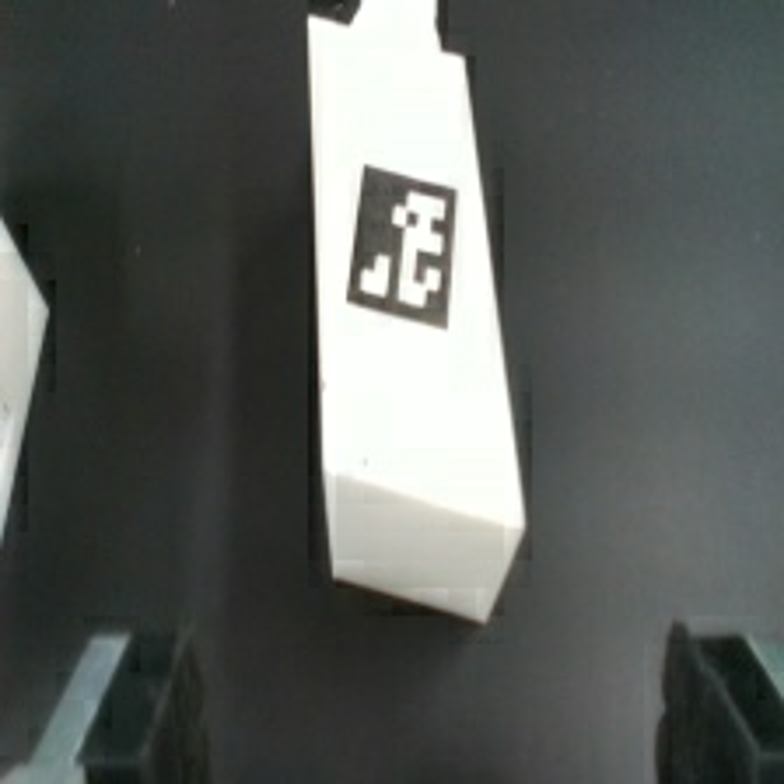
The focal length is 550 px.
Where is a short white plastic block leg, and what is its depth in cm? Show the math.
Location: (421, 491)
Opposite edges: (320, 321), (494, 305)
Size in pixels = √((494 - 320)² + (321 - 305)²) = 175 px
Physical size ≈ 3.3 cm
Distance = focal length · physical size / size in pixels = 550 · 3.3 / 175 = 10.4 cm
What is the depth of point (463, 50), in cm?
17.2
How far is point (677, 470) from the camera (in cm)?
13.7
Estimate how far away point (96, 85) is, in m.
0.16
